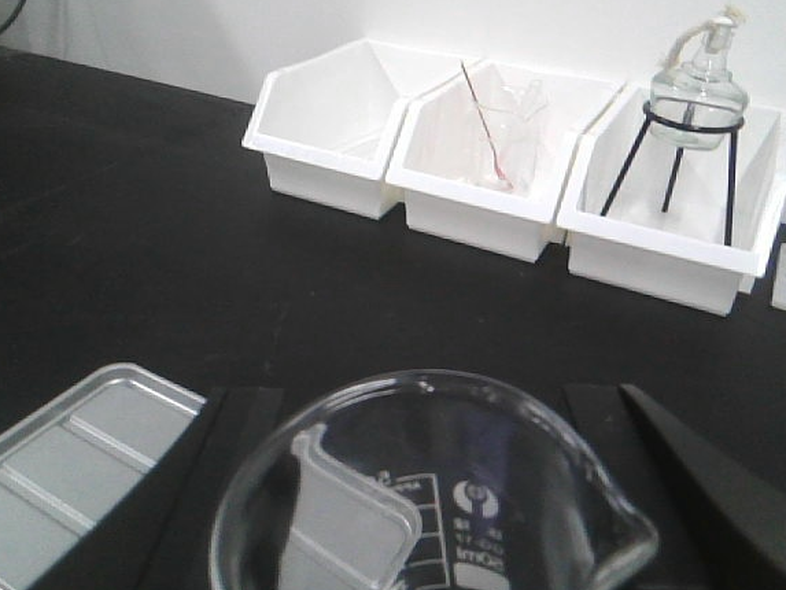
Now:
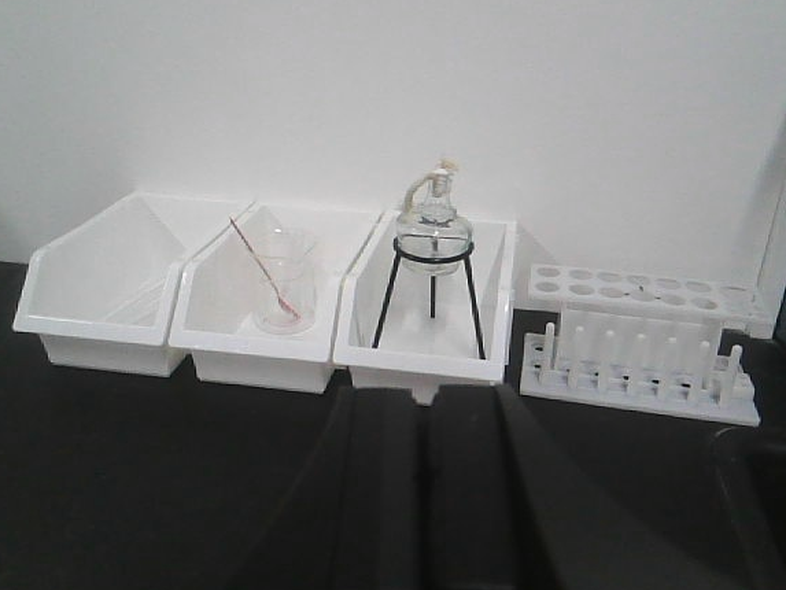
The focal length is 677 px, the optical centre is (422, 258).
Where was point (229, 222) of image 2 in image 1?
[459, 70]
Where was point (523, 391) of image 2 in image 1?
[775, 303]
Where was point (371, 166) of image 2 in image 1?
[624, 26]
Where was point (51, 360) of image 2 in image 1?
[271, 185]
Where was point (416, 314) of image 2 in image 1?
[644, 206]
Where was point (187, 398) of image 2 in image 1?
[395, 240]
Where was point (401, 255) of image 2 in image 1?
[652, 119]
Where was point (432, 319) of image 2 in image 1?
[663, 213]
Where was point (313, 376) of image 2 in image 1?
[528, 240]
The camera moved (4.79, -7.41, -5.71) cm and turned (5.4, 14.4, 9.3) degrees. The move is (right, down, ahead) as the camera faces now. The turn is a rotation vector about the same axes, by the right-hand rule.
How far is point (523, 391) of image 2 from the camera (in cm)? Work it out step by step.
In image 1: (775, 303)
Lens distortion: small
Corrected for the turn = (775, 303) rotated by (-5.4, -14.4, -9.3) degrees = (589, 321)
Shift in y = 321 - 391 = -70 px
Pixels from centre = 321 - 258 = 63 px
Depth = (focal length * move down - pixels from centre * move ahead) / shift = (677 * (-7.41) - 63 * (-5.71)) / (-70) = (-5016.57 - (-359.73)) / (-70) = -4656.84 / (-70) = 66.5 cm
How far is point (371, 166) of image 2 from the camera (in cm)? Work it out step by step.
In image 1: (624, 26)
Lens distortion: small
Corrected for the turn = (624, 26) rotated by (-5.4, -14.4, -9.3) degrees = (414, 88)
Shift in y = 88 - 166 = -78 px
Pixels from centre = 88 - 258 = -170 px
Depth = (focal length * move down - pixels from centre * move ahead) / shift = (677 * (-7.41) - (-170) * (-5.71)) / (-78) = (-5016.57 - 970.7) / (-78) = -5987.27 / (-78) = 76.8 cm
